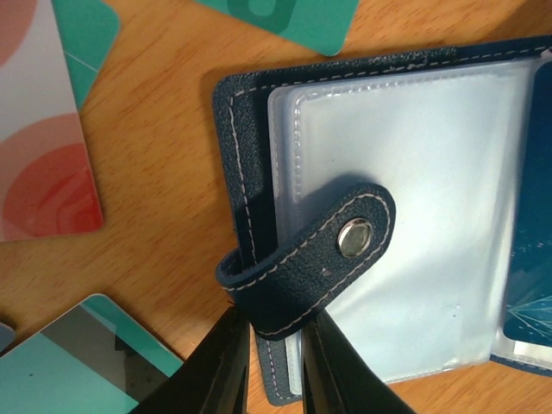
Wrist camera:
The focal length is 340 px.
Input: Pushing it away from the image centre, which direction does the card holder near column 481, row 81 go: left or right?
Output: Right
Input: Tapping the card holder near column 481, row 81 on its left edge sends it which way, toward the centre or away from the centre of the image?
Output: Away from the centre
